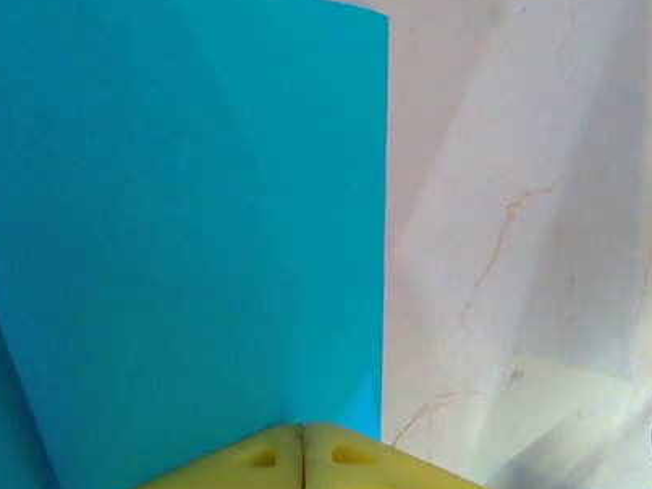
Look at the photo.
the spot at pixel <188, 127> depth from viewpoint	3 inches
the spot at pixel <165, 190>–the spot at pixel <554, 441> distance	6 inches
more distant of the spot at pixel <381, 78> / the spot at pixel <107, 182>	the spot at pixel <381, 78>
